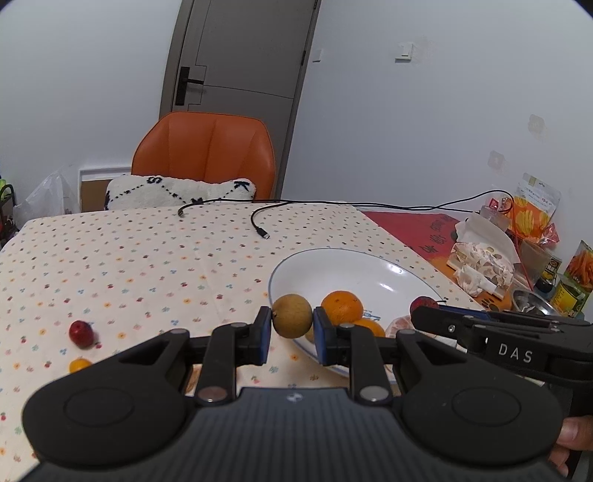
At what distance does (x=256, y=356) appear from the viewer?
0.100 m

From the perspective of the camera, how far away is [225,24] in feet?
3.960

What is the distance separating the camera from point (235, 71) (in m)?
1.411

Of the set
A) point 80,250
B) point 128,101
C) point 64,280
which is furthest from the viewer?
point 128,101

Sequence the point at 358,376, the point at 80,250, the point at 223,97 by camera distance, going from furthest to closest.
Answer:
the point at 223,97, the point at 80,250, the point at 358,376

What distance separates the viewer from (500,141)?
2.249ft

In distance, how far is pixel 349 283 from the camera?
34.8 centimetres

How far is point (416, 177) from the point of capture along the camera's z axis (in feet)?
3.378

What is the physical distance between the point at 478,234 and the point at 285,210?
394 mm

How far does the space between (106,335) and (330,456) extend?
250 millimetres

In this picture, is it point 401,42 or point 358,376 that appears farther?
point 401,42

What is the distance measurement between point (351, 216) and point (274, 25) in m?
1.558

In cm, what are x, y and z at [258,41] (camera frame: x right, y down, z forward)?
(-23.0, -129.1, 136.2)

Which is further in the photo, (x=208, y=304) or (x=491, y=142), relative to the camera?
(x=491, y=142)

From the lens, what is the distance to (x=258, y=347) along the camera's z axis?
10.0cm

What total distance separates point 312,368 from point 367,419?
0.196m

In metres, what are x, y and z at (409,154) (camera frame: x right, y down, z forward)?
(0.481, -0.391, 1.041)

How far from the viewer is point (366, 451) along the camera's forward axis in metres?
0.041

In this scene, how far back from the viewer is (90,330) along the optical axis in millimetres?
189

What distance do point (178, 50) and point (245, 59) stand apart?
422 millimetres

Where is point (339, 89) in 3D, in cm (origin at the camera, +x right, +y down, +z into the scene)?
(25.0, -88.5, 135.1)

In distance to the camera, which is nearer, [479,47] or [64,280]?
[64,280]

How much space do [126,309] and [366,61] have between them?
146.3 cm
